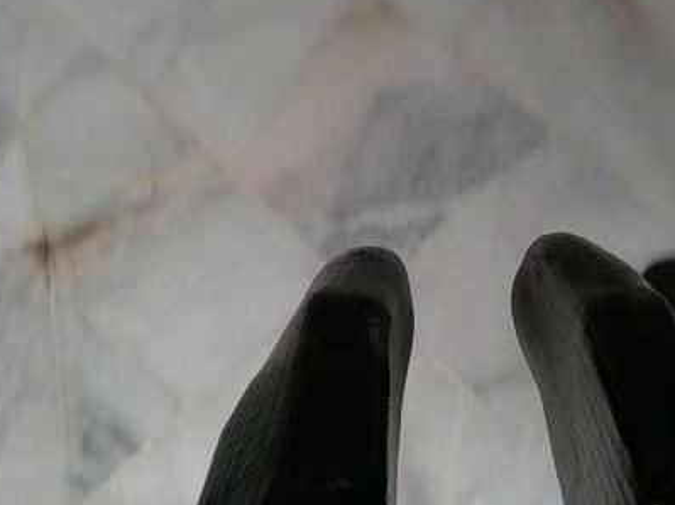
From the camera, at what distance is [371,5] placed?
73.4 centimetres

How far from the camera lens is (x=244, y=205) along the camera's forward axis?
78.1cm

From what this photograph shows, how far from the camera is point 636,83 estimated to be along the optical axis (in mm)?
636

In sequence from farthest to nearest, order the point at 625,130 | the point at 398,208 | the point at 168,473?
the point at 168,473, the point at 398,208, the point at 625,130

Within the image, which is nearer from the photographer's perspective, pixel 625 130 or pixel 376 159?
pixel 625 130

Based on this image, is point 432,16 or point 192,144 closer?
point 432,16

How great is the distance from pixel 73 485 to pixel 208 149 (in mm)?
428

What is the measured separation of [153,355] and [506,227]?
1.406 ft

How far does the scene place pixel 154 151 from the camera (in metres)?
0.833

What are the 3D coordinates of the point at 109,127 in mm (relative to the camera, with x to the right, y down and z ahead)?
(-274, -152, 861)

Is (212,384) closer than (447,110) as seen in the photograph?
No

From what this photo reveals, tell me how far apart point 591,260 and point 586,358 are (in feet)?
0.065

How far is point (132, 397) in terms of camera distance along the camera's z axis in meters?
0.828

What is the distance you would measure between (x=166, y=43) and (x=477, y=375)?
0.534 m

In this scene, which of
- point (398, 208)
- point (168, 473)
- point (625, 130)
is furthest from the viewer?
point (168, 473)

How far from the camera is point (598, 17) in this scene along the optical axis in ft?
2.131

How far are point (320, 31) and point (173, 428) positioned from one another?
475 mm

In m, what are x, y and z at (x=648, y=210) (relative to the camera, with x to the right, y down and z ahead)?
(0.298, -0.040, 0.630)

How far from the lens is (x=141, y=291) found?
82.8 centimetres

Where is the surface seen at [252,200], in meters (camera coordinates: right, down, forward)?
(-0.092, -0.058, 0.777)

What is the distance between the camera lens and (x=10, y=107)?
91.3 centimetres

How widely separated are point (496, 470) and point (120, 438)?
434 mm

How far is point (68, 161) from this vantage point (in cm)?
87.9
